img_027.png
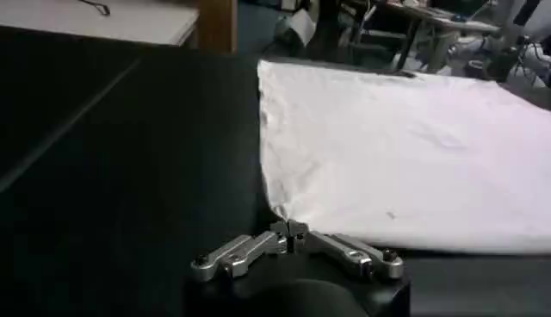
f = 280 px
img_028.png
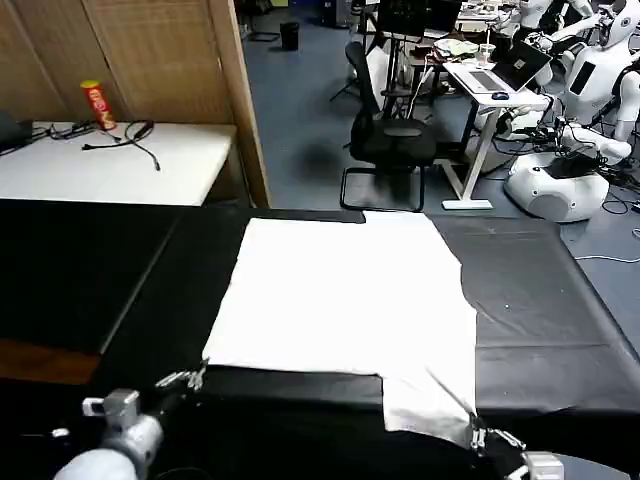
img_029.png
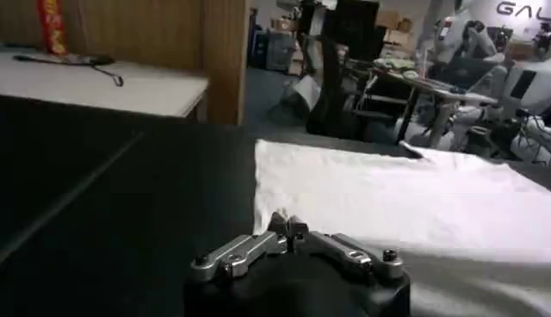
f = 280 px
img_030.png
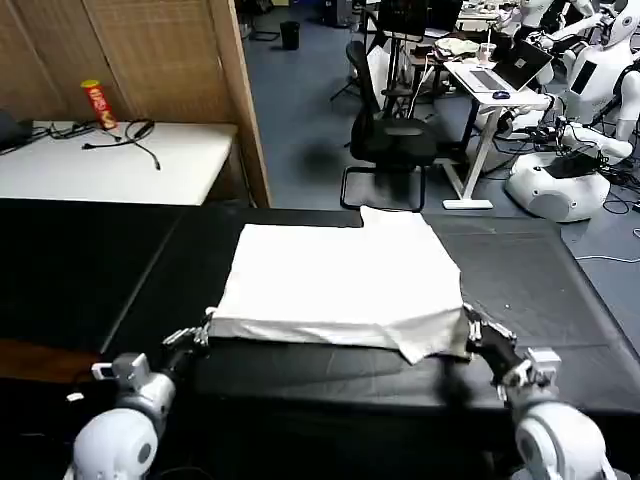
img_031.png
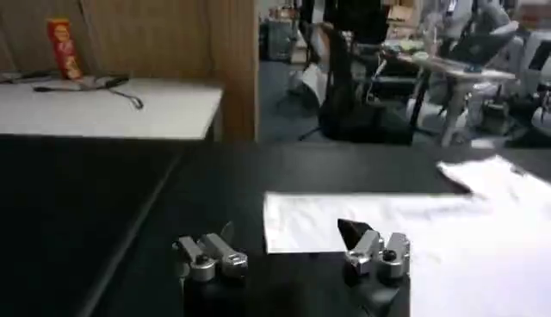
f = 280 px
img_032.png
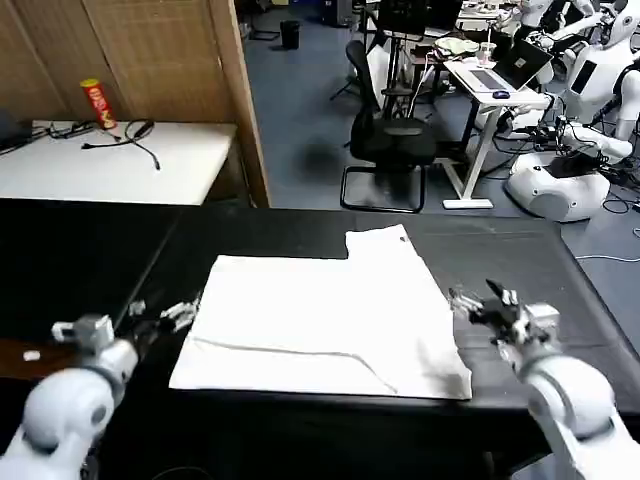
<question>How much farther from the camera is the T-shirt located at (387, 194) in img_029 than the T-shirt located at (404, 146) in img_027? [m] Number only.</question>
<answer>0.07</answer>
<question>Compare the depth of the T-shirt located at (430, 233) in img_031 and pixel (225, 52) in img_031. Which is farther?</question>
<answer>pixel (225, 52) in img_031</answer>
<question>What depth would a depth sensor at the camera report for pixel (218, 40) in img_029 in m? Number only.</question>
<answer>1.14</answer>
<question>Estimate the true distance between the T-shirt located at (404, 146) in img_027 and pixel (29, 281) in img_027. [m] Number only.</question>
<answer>0.43</answer>
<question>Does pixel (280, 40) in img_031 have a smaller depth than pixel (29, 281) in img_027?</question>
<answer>no</answer>
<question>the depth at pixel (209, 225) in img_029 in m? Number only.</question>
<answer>0.35</answer>
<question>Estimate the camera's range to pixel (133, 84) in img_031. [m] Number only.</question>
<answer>1.13</answer>
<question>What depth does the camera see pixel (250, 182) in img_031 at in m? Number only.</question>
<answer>0.52</answer>
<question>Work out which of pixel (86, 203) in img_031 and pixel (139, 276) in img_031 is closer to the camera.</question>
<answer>pixel (139, 276) in img_031</answer>
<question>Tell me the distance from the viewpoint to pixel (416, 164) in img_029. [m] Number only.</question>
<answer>0.60</answer>
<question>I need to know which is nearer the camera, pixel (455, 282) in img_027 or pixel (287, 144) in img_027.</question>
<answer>pixel (455, 282) in img_027</answer>
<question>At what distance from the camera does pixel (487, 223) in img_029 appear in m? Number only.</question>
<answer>0.43</answer>
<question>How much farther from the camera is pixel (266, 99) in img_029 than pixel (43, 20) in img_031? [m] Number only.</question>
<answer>2.87</answer>
